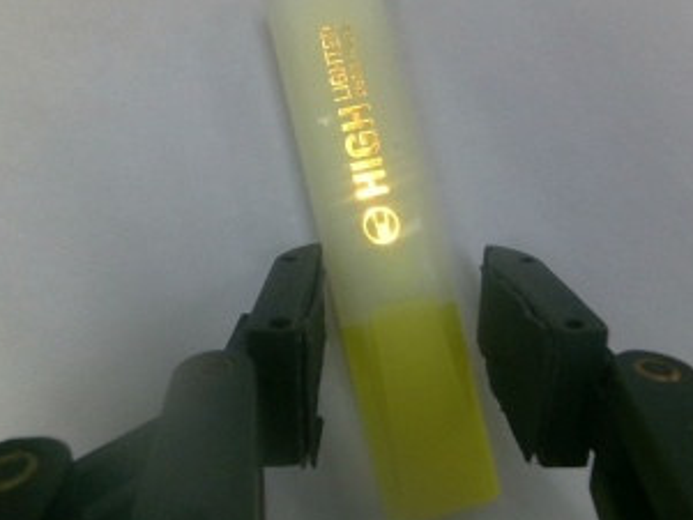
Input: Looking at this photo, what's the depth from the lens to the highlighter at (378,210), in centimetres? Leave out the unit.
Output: 11.0
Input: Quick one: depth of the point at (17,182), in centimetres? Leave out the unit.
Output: 11.1
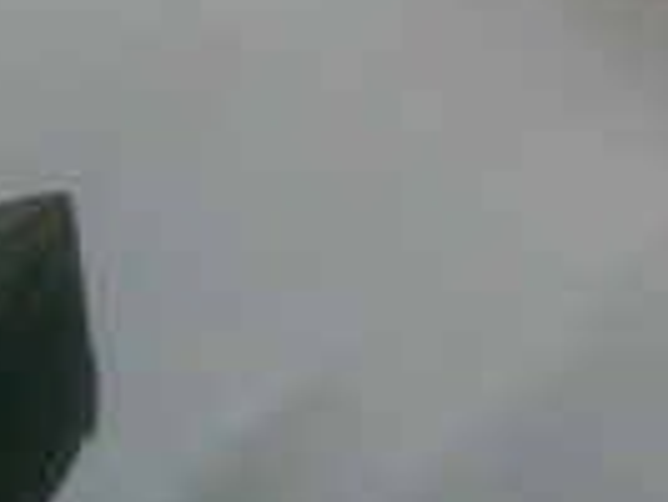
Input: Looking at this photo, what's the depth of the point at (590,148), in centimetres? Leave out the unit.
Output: 16.5
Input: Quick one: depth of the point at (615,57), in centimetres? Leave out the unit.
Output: 17.5
